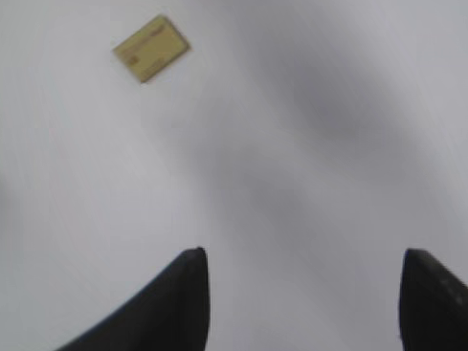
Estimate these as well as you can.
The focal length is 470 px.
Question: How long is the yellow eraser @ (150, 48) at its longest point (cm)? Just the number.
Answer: 3.2

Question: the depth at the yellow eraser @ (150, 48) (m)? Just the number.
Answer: 0.246

